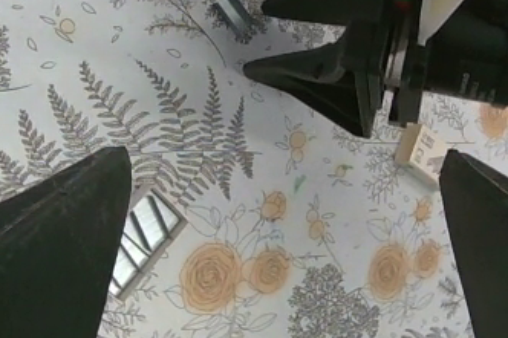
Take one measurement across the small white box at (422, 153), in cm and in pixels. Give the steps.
Real size ≈ 3.3 cm
Opposite edges: (412, 171), (435, 133)
Size in pixels = √((435 - 412)² + (171 - 133)²) = 44 px
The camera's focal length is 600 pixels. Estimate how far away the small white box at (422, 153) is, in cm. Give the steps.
Distance = focal length · real size / size in pixels = 600 · 3.3 / 44 = 45.0 cm
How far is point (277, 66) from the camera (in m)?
0.31
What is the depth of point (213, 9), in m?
0.35
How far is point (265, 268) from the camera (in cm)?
36.5
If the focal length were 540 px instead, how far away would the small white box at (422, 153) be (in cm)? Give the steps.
Distance = focal length · real size / size in pixels = 540 · 3.3 / 44 = 40.5 cm
